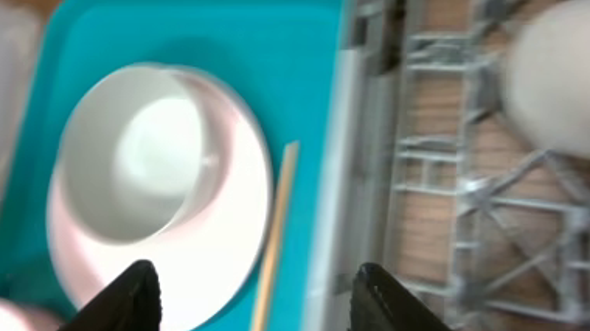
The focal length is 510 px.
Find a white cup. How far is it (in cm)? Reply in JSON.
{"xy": [138, 154], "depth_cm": 38.3}
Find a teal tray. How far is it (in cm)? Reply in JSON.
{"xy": [249, 28], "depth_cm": 37.3}
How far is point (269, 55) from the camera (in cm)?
36.0
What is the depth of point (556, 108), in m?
0.20
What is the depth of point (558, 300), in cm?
24.3
